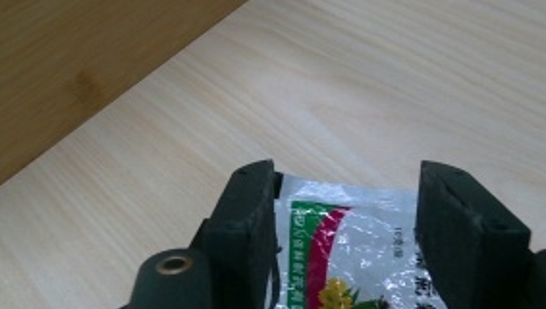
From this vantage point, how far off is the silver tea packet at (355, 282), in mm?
132
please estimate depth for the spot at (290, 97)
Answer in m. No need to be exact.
0.21
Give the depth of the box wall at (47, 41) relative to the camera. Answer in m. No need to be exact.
0.18
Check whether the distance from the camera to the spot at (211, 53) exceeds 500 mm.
no
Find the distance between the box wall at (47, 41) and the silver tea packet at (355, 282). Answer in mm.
157
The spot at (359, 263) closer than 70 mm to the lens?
no
